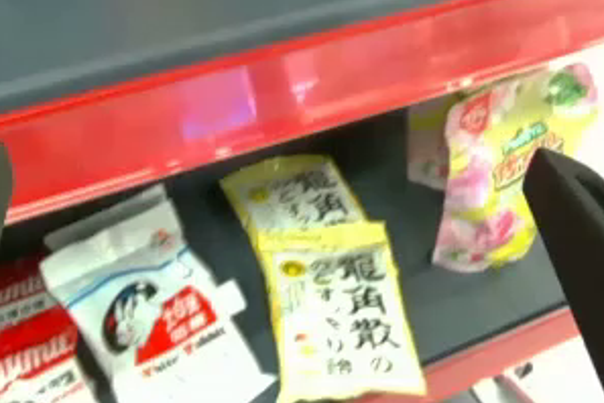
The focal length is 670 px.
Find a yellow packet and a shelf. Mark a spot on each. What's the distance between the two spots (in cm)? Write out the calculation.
Yellow packet: at (326, 290), depth ≈ 65.4 cm
Shelf: at (245, 86), depth ≈ 25.8 cm
Offset in the image plane ≈ 15.9 cm
Depth offset = 65.4 − 25.8 = 39.6 cm
Straight-line distance = √(offset in the image plane² + depth offset²) = √(15.9² + 39.6²) = 42.7 cm
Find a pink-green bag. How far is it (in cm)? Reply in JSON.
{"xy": [489, 167], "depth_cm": 60.8}
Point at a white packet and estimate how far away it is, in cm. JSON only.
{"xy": [153, 330], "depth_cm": 60.5}
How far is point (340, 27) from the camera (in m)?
0.27
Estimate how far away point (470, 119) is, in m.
0.59
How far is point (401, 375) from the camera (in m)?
0.59
